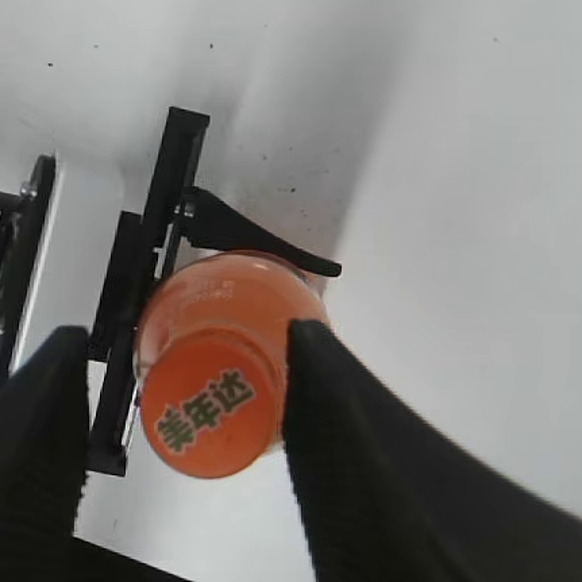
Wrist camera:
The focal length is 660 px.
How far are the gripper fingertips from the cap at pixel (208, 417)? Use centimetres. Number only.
1.7

